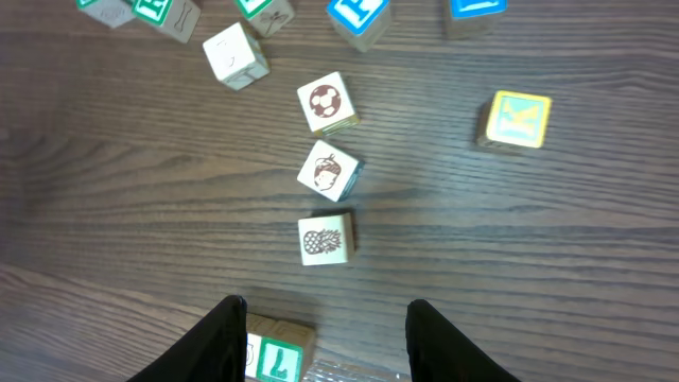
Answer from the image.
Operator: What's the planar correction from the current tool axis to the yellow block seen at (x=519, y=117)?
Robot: 104 millimetres right, 27 millimetres up
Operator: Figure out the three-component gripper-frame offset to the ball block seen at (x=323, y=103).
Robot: 10 millimetres left, 30 millimetres up, 152 millimetres forward
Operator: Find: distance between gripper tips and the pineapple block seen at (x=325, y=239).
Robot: 125 millimetres
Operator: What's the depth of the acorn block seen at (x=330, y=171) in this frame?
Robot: 219 millimetres
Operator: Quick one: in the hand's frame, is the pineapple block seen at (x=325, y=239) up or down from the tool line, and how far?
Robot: 49 millimetres down
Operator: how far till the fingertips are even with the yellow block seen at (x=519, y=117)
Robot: 125 millimetres
